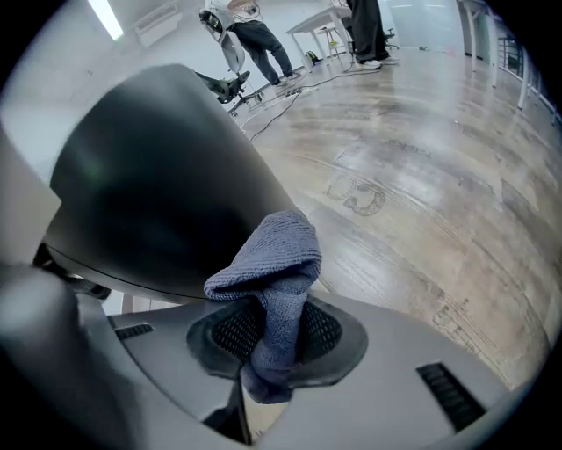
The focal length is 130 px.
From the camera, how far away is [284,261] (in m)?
0.068

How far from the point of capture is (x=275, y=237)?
0.078m

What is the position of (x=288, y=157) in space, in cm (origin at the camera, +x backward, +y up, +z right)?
(-37.1, 19.7, 2.8)

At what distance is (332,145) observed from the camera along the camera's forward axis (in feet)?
1.002

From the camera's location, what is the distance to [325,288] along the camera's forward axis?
178 mm

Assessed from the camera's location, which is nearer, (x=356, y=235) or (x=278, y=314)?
(x=278, y=314)

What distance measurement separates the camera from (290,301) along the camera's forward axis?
0.077 metres

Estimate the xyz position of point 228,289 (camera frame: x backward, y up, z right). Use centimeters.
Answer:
(-7.5, -4.1, -3.1)

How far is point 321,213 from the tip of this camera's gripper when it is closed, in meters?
0.172

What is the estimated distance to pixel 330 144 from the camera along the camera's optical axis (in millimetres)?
310

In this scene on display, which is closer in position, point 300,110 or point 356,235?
point 356,235

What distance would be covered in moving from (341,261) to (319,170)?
205mm

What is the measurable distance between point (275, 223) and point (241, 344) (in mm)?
82

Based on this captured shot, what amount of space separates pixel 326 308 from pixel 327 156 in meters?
0.327

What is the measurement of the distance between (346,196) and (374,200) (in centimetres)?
5.0

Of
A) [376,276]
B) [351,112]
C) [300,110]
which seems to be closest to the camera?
[376,276]

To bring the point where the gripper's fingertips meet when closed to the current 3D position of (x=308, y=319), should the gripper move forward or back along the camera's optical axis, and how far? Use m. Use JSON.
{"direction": "back", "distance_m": 0.032}

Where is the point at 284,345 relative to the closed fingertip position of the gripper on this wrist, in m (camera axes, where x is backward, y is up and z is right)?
(0.029, -0.037, 0.011)

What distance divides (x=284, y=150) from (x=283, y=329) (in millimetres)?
452

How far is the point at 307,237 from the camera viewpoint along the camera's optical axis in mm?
79

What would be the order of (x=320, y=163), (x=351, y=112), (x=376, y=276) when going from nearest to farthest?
(x=376, y=276) → (x=320, y=163) → (x=351, y=112)

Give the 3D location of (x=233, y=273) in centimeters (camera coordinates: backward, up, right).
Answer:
(-6.9, -2.8, -2.5)

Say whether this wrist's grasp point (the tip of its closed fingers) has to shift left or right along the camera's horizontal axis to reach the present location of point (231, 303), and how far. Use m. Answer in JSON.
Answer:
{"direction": "left", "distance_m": 0.022}

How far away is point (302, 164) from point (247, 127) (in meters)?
0.760

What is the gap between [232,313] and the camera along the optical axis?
63 millimetres

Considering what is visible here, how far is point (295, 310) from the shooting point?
7.6cm

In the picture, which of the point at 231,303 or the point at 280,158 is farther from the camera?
the point at 280,158
